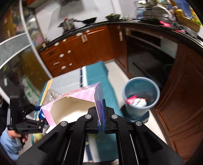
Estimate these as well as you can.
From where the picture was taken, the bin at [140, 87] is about 53.1 cm away.
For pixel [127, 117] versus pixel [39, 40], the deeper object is pixel [39, 40].
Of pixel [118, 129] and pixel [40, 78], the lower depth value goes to pixel [118, 129].
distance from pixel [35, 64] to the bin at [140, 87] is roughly 156.7 cm
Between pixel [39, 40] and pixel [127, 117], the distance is 195.0 cm.
